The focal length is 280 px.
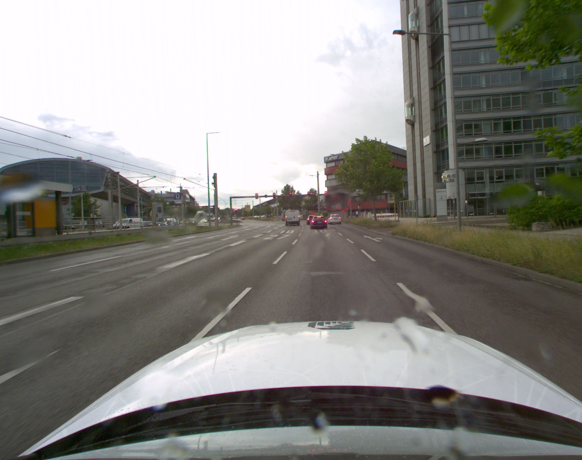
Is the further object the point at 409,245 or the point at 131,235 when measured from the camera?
the point at 131,235

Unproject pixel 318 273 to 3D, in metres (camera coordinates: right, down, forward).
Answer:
(0.76, 1.12, 7.42)

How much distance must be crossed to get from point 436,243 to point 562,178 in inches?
1538

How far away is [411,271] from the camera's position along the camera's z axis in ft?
23.4

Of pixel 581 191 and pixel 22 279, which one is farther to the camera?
pixel 581 191

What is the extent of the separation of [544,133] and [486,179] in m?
38.8

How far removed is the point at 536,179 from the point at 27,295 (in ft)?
164

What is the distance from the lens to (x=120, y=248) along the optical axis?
51.8 feet

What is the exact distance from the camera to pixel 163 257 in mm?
11593

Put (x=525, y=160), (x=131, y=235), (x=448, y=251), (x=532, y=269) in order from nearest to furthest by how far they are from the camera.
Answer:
(x=532, y=269) < (x=448, y=251) < (x=131, y=235) < (x=525, y=160)

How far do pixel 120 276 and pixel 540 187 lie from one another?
43.0 meters

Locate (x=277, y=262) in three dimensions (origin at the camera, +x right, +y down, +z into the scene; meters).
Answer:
(-0.39, 1.04, 9.48)

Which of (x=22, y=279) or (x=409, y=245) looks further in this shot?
(x=409, y=245)

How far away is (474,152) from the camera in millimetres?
37171

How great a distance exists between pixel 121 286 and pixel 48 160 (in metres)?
92.5

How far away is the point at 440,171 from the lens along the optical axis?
137 ft

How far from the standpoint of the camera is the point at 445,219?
30557 mm

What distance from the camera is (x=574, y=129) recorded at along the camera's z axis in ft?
19.2

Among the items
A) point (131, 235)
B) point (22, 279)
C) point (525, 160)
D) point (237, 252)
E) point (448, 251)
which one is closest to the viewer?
point (22, 279)

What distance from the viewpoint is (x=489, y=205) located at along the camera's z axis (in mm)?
37712

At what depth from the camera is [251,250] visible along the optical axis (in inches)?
508

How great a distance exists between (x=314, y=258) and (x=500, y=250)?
605 centimetres

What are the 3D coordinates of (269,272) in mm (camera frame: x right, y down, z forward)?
(-522, 1106, 7813)
